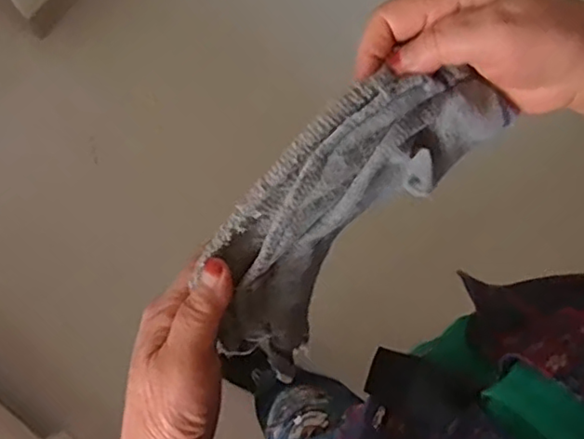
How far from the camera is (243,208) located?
0.323 metres

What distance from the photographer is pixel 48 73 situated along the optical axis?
1.763m

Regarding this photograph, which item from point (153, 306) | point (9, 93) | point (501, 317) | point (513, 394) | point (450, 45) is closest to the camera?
point (513, 394)

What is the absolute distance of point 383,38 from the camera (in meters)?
0.323

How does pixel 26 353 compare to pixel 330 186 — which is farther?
pixel 26 353

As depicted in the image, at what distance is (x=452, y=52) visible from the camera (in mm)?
304

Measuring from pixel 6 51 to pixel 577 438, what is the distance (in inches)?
70.13

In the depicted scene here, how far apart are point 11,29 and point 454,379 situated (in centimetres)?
166.4

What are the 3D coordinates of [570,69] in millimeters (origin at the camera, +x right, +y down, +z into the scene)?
(137, -74, 303)

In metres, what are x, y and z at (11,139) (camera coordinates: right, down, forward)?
(-0.803, -0.228, 1.767)

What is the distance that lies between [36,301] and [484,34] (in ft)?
5.978

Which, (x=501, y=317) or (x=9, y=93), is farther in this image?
(x=9, y=93)

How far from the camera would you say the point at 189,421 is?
0.312 meters

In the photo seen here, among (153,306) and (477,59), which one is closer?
(477,59)

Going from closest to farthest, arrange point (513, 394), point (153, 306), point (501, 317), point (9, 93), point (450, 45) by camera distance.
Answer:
point (513, 394) < point (450, 45) < point (153, 306) < point (501, 317) < point (9, 93)

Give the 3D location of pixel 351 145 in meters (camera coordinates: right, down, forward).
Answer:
(0.031, -0.039, 0.326)

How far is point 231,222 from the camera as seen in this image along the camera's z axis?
324mm

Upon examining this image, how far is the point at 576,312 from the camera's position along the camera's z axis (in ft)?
0.838

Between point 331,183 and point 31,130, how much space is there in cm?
167.8

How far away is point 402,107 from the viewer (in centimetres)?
32.3

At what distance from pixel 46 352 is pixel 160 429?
5.616ft

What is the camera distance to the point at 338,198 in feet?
1.104

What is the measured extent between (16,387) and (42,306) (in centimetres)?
24.2
